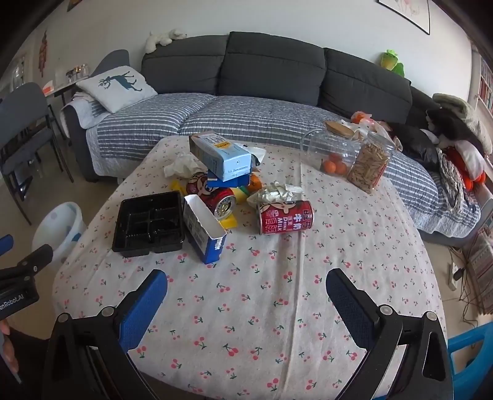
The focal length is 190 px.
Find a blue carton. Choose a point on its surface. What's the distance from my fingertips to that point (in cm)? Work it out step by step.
Where the fingertips would meet: pixel (249, 268), depth ~ 12.9 cm
Blue carton: pixel (203, 234), depth ~ 23.9 cm
Ahead = object depth - fingertip depth = 23.9 - 12.9 = 11.0 cm
Right of the fingertips ~ -5.8 cm
Down from the fingertips ~ -1.4 cm
Distance = sqrt(ahead**2 + right**2 + down**2) = sqrt(11.0**2 + (-5.8)**2 + (-1.4)**2) = 12.5 cm
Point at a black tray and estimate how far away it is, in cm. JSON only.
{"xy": [149, 223], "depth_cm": 27.3}
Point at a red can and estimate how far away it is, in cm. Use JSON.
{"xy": [287, 217], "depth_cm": 28.2}
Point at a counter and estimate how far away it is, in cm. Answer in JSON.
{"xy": [277, 277], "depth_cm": 25.8}
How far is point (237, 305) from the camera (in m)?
0.224
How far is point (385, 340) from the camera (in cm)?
4.6
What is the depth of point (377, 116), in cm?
76.9
